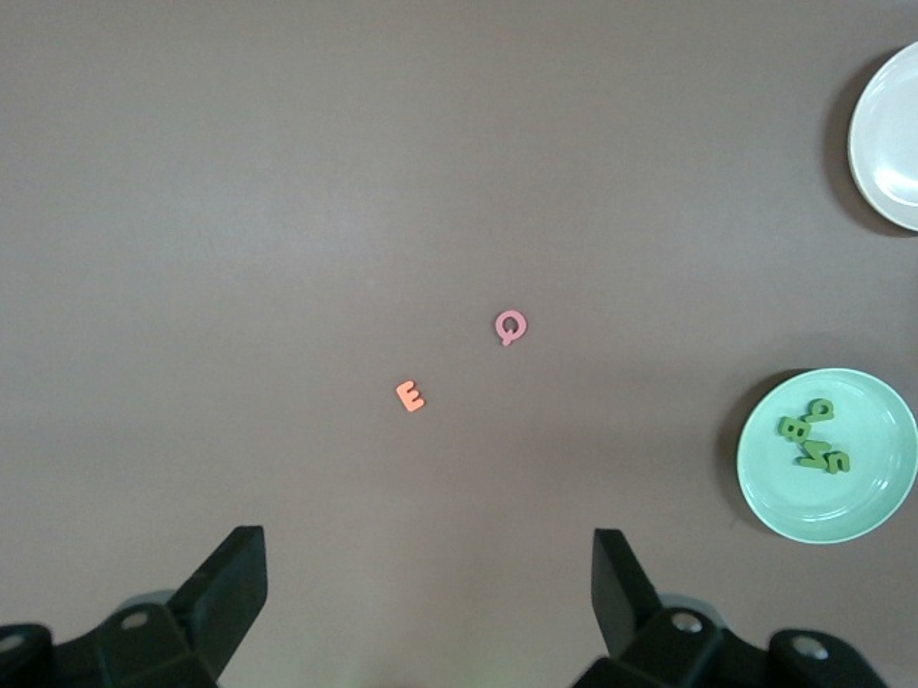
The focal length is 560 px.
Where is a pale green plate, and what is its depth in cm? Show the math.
Position in the image: (811, 505)
Opposite edges: (827, 369), (827, 542)
Span in pixels = 542 - 369 = 173 px
True span ≈ 19.8 cm
Distance = focal length * true span / span in pixels = 560 * 19.8 / 173 = 64.1 cm
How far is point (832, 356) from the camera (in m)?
0.62
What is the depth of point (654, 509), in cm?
64.1
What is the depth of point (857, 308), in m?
0.61
